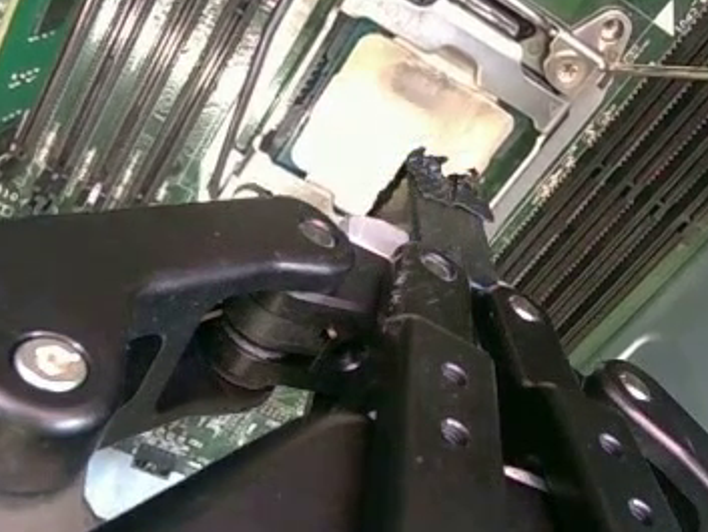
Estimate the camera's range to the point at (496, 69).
Roughly 18.1 cm.
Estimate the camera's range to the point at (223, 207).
Roughly 10.7 cm.
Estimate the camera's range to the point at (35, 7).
Roughly 15.5 cm.
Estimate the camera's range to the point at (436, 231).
Roughly 13.8 cm.
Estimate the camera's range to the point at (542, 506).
Roughly 8.8 cm.
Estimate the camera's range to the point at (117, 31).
Roughly 18.0 cm.
